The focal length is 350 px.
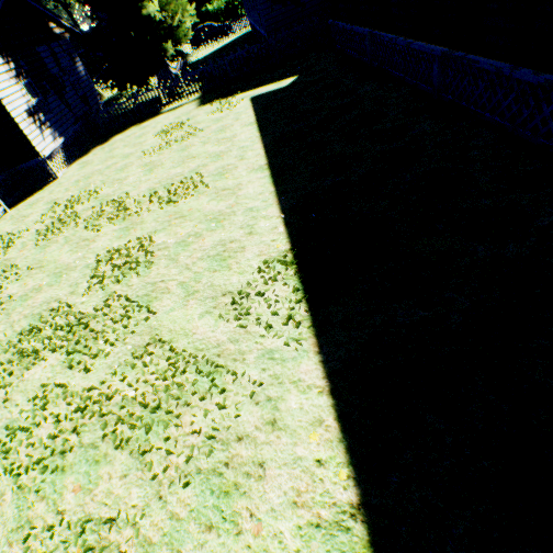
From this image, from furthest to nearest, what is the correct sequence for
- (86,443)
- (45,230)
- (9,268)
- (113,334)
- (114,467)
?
1. (45,230)
2. (9,268)
3. (113,334)
4. (86,443)
5. (114,467)

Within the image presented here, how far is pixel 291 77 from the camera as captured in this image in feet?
50.8

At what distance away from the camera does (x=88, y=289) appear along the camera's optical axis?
7.06m

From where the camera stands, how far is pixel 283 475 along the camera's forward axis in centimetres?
328

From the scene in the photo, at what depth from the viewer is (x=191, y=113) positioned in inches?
649

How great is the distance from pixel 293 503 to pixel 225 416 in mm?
1184

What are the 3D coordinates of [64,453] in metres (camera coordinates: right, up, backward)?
(-2.70, -2.25, -4.13)

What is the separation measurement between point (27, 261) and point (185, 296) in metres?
6.29

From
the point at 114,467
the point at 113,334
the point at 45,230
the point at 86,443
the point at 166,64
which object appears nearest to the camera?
the point at 114,467

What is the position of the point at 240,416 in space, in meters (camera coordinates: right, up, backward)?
(-0.41, -1.60, -3.89)

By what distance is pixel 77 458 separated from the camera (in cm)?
403

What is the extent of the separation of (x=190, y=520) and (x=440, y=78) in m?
9.97

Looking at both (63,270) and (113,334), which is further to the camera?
(63,270)

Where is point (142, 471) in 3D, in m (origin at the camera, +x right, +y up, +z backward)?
(-1.50, -2.17, -3.68)

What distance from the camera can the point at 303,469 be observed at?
328cm

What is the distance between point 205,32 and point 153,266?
126 ft

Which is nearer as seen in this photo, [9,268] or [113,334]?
[113,334]

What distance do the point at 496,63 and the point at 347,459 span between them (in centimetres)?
697

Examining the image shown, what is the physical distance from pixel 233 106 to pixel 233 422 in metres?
14.1

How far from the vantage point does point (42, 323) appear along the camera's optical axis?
21.6ft

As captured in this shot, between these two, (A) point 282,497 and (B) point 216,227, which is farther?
(B) point 216,227

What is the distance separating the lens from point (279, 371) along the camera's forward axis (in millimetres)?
4218

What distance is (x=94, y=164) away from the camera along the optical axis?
15185 mm
